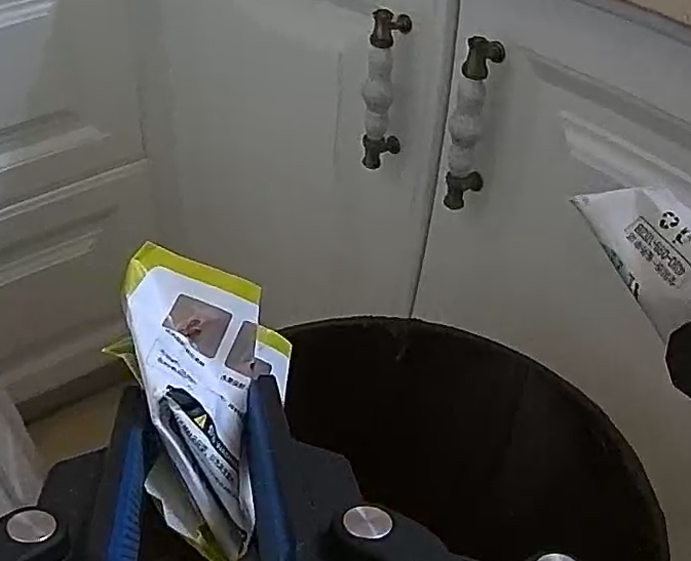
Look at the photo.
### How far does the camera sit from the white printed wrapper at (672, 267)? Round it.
16cm

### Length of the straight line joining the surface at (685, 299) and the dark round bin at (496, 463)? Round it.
22cm

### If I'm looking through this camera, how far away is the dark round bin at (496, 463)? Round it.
35cm

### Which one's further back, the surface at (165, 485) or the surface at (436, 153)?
the surface at (436, 153)

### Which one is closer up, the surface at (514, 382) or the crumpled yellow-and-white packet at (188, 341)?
the crumpled yellow-and-white packet at (188, 341)

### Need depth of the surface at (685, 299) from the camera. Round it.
15cm

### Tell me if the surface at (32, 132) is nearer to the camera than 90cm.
yep

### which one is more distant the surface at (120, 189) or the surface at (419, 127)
the surface at (120, 189)

